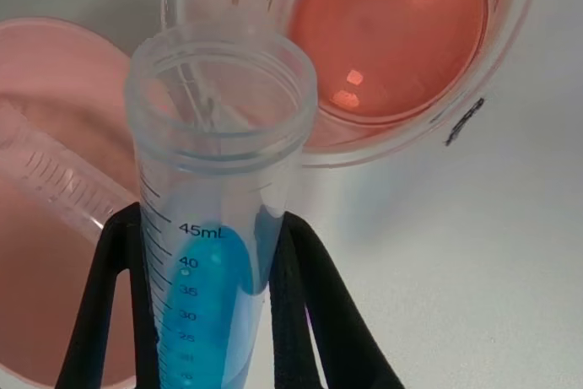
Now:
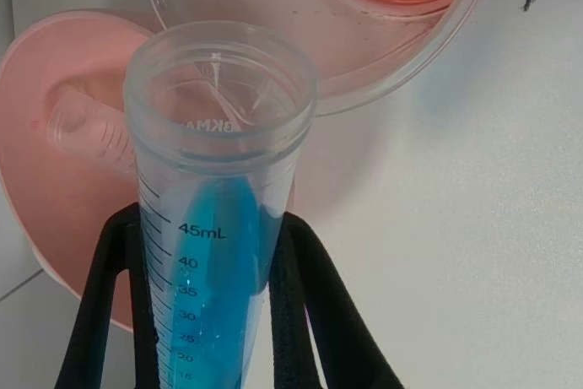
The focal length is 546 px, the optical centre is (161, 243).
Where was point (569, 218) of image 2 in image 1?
[449, 335]
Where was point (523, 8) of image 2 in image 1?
[445, 142]
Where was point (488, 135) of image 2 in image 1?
[395, 245]
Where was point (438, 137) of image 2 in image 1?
[351, 238]
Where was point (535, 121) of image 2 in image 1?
[436, 242]
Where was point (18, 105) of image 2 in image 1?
out of view
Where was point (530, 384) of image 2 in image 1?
out of view
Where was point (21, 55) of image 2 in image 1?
out of view
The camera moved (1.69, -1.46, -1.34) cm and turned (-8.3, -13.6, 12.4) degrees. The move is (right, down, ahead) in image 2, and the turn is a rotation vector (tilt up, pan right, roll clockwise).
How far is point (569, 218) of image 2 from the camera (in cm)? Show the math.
Same point in image 1: (449, 335)
Lens distortion: small
Without the rotation = (449, 335) rotated by (8.3, 13.6, -12.4) degrees = (646, 174)
Parallax in x = 646 − 569 = 77 px
Pixels from centre = 646 − 161 = 485 px
Depth = (focal length × move right − pixels from centre × move ahead) ÷ parallax = (546 × 1.69 − 485 × (-1.34)) ÷ 77 = (922.74 − (-649.9)) ÷ 77 = 1572.64 ÷ 77 = 20.4 cm
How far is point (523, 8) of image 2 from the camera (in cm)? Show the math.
Same point in image 1: (445, 142)
Lens distortion: small
Without the rotation = (445, 142) rotated by (8.3, 13.6, -12.4) degrees = (611, -58)
Parallax in x = 611 − 523 = 88 px
Pixels from centre = 611 − 161 = 450 px
Depth = (focal length × move right − pixels from centre × move ahead) ÷ parallax = (546 × 1.69 − 450 × (-1.34)) ÷ 88 = (922.74 − (-603)) ÷ 88 = 1525.74 ÷ 88 = 17.3 cm
